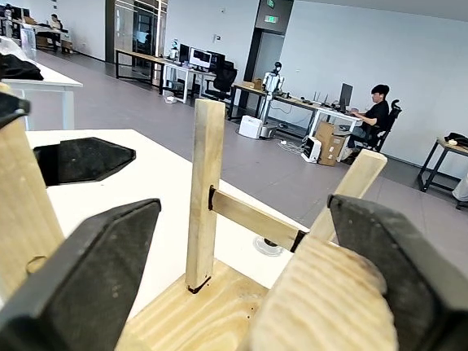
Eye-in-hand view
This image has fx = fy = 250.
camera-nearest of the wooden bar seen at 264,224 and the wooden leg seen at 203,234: wooden bar
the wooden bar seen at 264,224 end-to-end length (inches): 3.3
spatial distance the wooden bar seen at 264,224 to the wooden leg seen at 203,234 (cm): 7.1
